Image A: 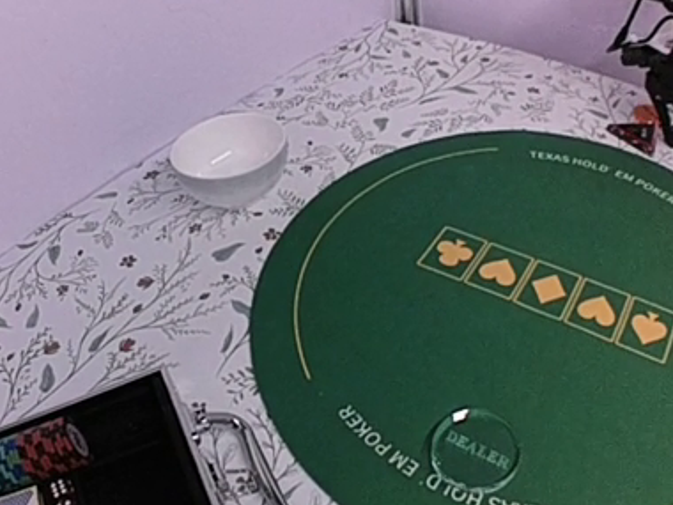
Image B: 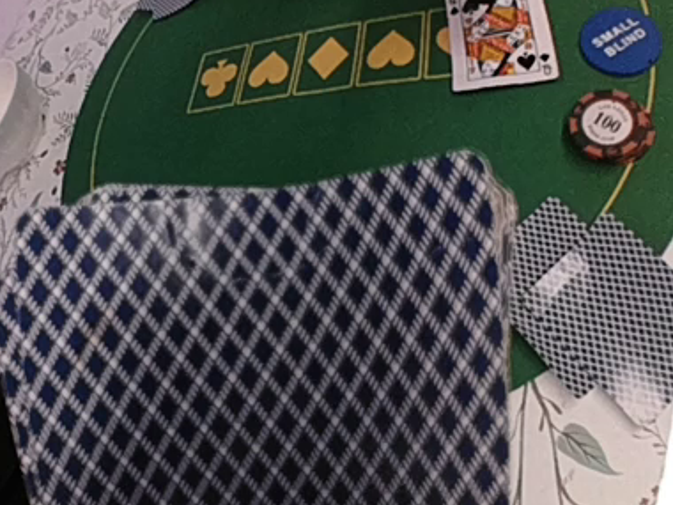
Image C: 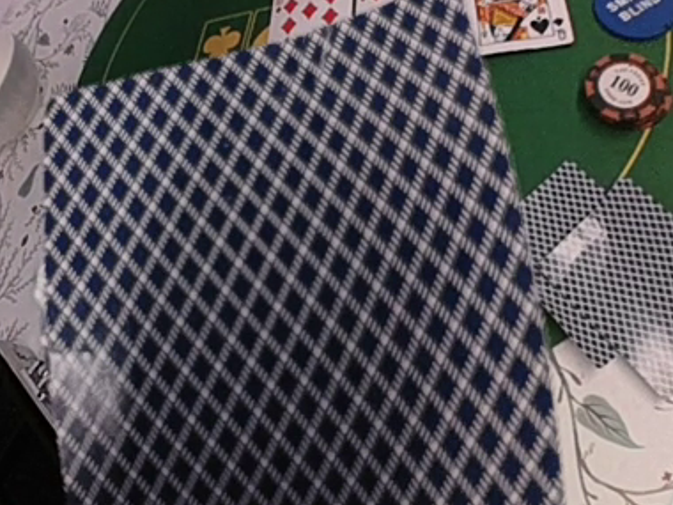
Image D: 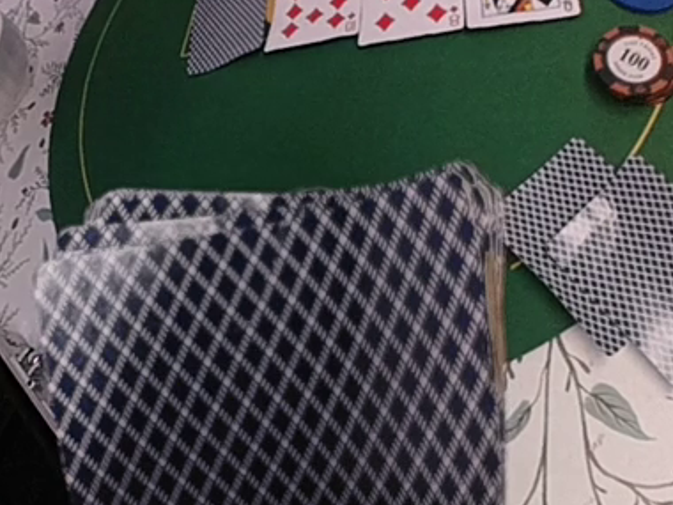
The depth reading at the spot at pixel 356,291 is 2.6 in.
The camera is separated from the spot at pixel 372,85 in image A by 30.1 in.
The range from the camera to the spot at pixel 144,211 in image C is 2.8 in.
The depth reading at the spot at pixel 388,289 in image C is 2.5 in.
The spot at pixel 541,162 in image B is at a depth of 11.8 in.
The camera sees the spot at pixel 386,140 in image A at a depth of 26.1 in.
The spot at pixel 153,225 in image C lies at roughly 2.8 in from the camera.
